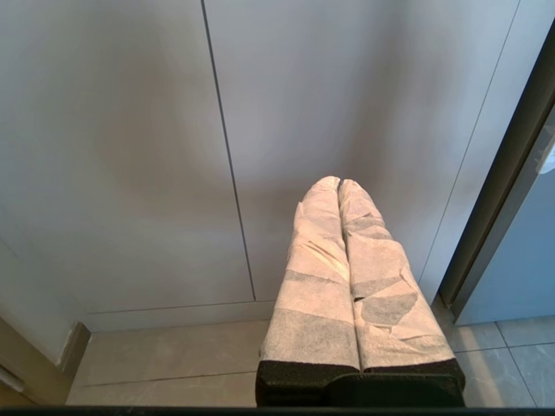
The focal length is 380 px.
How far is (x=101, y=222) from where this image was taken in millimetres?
785

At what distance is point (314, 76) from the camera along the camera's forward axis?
1.974 ft

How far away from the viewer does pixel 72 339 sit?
99.5cm

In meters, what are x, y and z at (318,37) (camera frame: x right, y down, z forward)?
(0.059, -0.251, 0.560)

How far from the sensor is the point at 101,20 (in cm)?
52.8

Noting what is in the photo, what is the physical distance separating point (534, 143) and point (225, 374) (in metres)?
0.905

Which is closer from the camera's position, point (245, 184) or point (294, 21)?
point (294, 21)

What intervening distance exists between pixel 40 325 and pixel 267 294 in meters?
0.516

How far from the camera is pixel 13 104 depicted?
601 millimetres

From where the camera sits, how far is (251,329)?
1099 millimetres

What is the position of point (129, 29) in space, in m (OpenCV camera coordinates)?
(-0.203, -0.246, 0.538)

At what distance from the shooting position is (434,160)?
740 millimetres

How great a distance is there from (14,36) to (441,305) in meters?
1.150

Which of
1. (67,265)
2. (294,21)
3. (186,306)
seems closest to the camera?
(294,21)

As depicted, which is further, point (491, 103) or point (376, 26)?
point (491, 103)

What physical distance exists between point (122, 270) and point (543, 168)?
0.897 m

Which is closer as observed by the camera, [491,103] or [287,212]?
[491,103]

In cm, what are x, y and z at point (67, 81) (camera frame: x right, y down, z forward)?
(-30.8, -18.7, 58.2)

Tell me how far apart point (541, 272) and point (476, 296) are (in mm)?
164

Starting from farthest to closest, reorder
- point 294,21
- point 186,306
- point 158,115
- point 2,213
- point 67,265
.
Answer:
1. point 186,306
2. point 67,265
3. point 2,213
4. point 158,115
5. point 294,21

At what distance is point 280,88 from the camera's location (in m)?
0.613

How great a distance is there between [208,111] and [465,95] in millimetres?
440

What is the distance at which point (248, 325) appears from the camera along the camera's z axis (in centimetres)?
110.8
